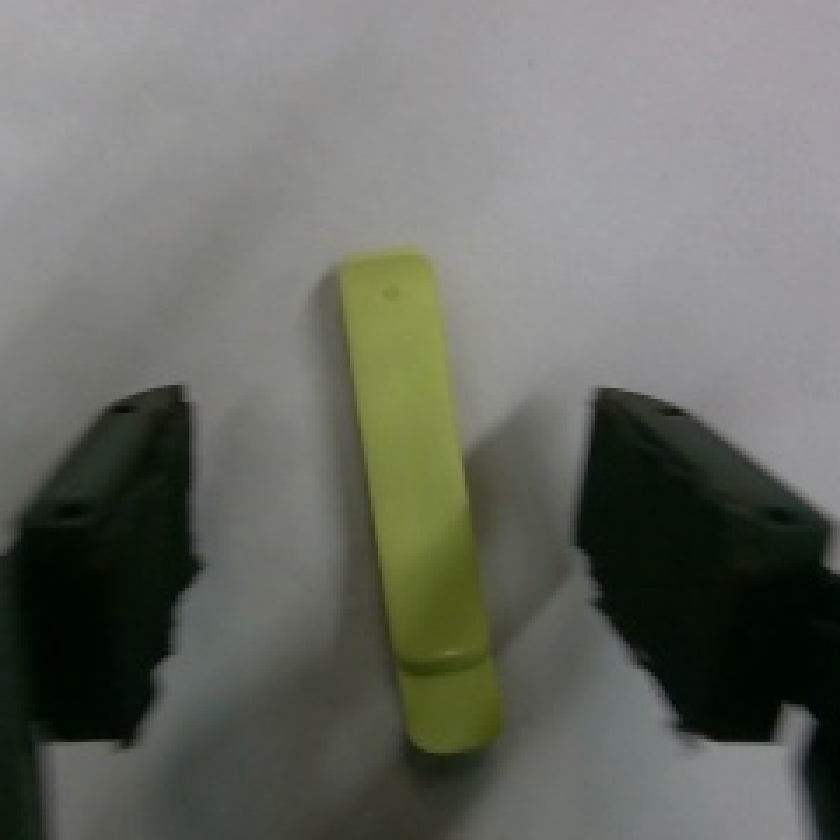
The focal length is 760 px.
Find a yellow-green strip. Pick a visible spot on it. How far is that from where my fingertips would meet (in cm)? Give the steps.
Where the fingertips would meet: at (383, 471), depth ~ 11.4 cm
Yellow-green strip: at (418, 509), depth ~ 10.3 cm
Ahead = object depth - fingertip depth = 10.3 - 11.4 = -1.1 cm
Right of the fingertips ~ 0.4 cm
Down from the fingertips ~ 0.5 cm
Total distance = sqrt(ahead**2 + right**2 + down**2) = sqrt((-1.1)**2 + 0.4**2 + 0.5**2) = 1.3 cm
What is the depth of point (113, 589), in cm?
6.7
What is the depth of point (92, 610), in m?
0.067
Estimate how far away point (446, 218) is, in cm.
11.6
